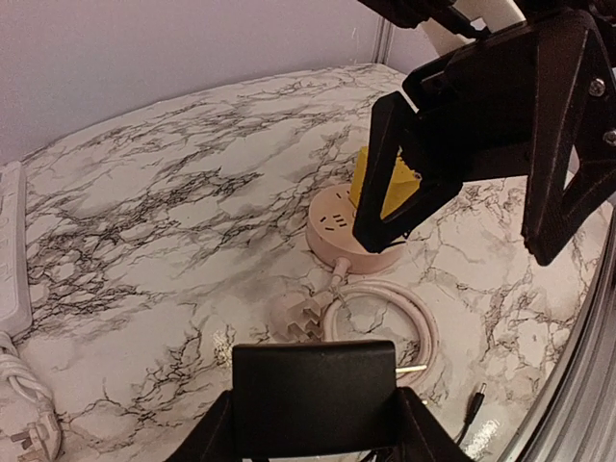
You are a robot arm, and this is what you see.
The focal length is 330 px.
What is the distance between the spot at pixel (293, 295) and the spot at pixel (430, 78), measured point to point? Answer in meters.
0.202 m

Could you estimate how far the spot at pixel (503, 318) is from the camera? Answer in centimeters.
27.5 cm

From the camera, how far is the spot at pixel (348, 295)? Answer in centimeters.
27.2 cm

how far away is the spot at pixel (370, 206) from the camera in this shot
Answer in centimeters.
14.0 cm

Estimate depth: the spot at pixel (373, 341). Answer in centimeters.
9.4 cm

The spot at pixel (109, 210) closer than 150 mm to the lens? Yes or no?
No

